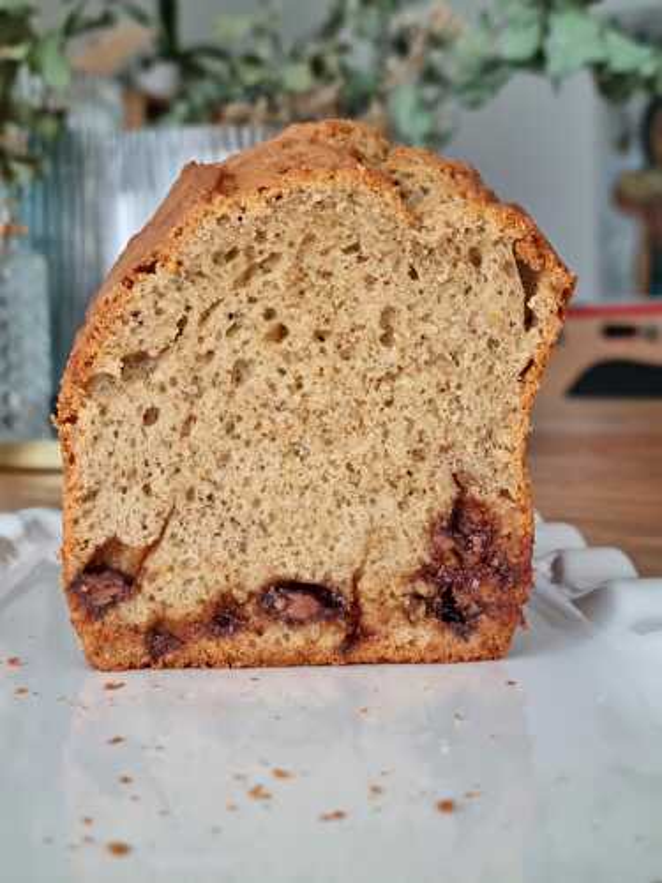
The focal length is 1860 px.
How far into the scene is the slice of cake, counting from the camera?

35.9 centimetres

Distance of pixel (502, 490) from the lens?

36.1 centimetres

How far back from the lens is pixel (496, 408)?

35.9 centimetres

